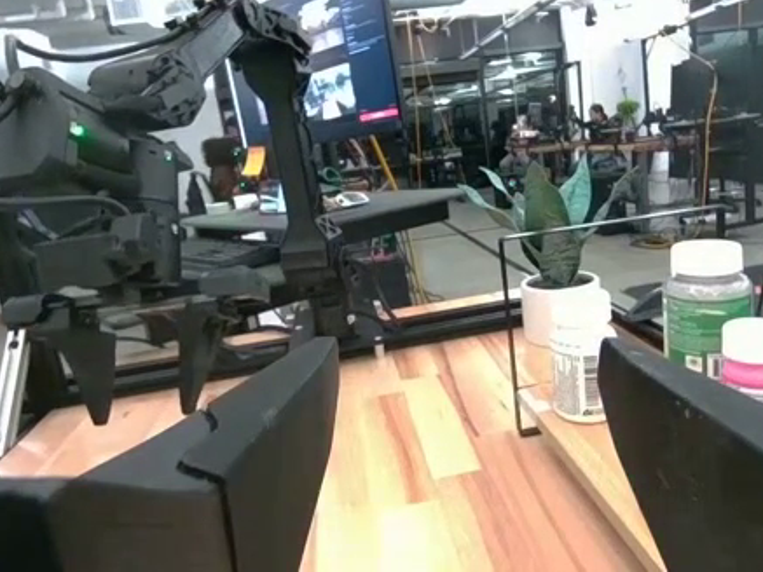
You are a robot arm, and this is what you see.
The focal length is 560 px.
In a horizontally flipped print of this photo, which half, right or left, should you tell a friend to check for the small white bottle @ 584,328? left
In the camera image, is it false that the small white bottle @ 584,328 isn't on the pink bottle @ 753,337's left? yes
